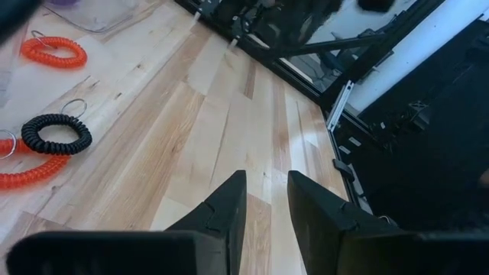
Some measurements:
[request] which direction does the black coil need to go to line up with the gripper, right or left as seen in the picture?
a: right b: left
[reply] a
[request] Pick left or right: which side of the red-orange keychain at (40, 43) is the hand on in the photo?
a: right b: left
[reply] a
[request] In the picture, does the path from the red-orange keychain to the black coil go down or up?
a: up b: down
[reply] b
